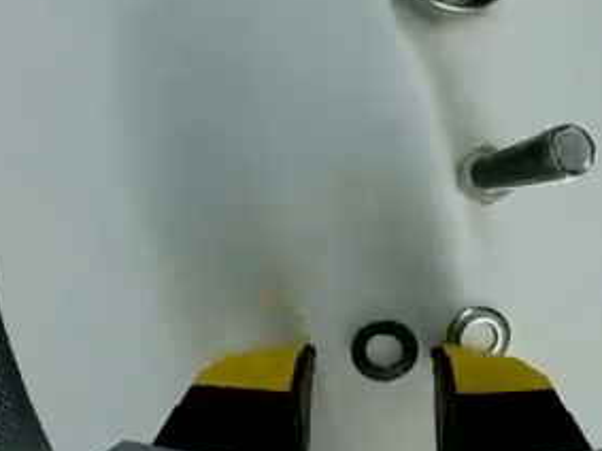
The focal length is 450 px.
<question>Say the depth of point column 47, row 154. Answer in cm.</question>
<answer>14 centimeters</answer>
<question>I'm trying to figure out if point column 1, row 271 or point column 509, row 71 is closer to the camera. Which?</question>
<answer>point column 509, row 71</answer>
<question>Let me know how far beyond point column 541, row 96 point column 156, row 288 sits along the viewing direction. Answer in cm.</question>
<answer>2 centimeters</answer>
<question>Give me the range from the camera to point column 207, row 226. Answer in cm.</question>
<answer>14 centimeters</answer>
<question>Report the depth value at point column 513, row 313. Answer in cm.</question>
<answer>12 centimeters</answer>
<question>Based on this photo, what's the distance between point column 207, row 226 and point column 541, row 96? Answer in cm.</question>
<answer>11 centimeters</answer>
